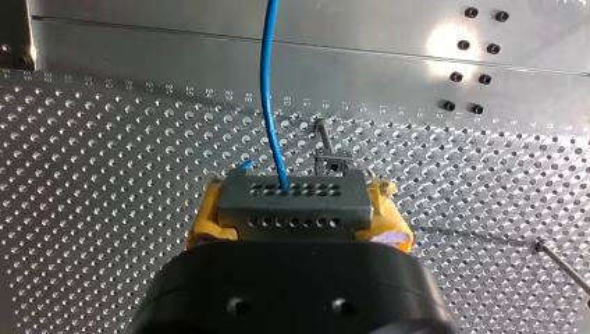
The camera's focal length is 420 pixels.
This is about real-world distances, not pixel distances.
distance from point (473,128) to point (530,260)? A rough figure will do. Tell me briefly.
Just about 8 inches.

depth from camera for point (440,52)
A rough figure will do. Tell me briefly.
It's about 17 inches away.

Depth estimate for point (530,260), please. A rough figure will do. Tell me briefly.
That's 21 inches.

